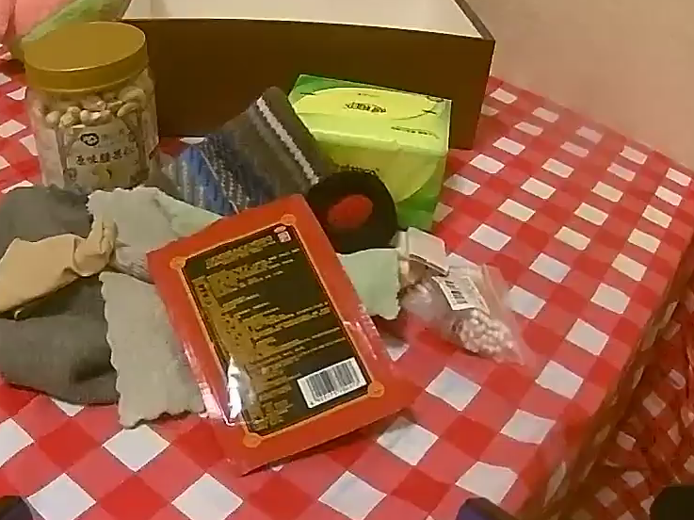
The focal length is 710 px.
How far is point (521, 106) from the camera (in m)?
0.73
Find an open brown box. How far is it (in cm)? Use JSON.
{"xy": [311, 50], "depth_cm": 57.8}
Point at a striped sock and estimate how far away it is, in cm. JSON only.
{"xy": [254, 154], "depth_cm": 50.6}
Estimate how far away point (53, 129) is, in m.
0.49
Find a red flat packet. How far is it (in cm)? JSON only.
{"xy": [278, 342], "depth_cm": 41.2}
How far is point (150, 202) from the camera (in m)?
0.46
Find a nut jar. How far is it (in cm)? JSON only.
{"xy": [94, 116], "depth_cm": 48.0}
